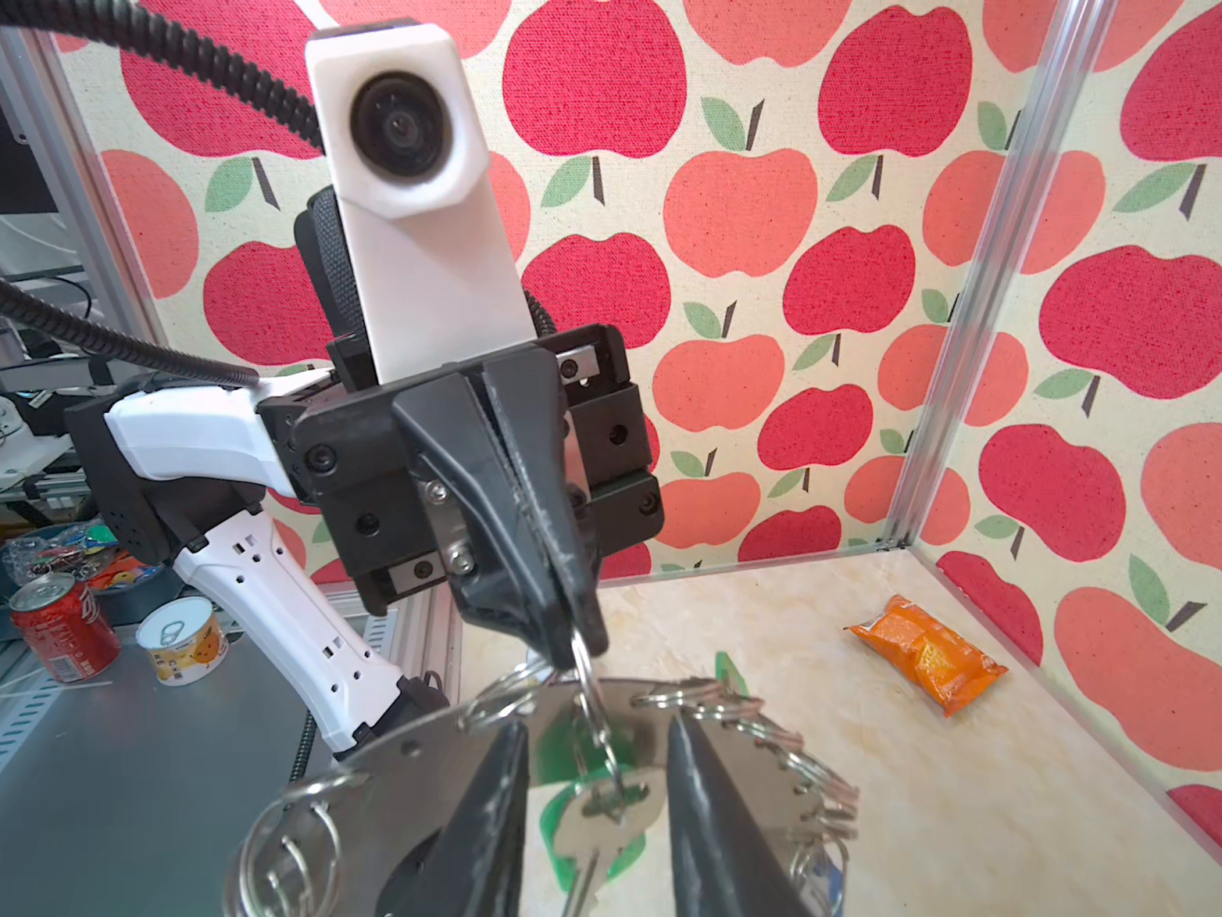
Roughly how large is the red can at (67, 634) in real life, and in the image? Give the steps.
Physical size ≈ 12.3 cm
Edges: (36, 579), (91, 676)
Size in pixels = √((91 - 36)² + (676 - 579)²) = 112 px
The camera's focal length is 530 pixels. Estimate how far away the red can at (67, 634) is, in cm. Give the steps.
Distance = focal length · physical size / size in pixels = 530 · 12.3 / 112 = 58.2 cm
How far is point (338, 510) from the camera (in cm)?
14.7
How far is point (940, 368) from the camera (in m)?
0.771
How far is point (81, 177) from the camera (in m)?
0.489
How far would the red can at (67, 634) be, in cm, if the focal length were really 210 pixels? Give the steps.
Distance = focal length · physical size / size in pixels = 210 · 12.3 / 112 = 23.1 cm
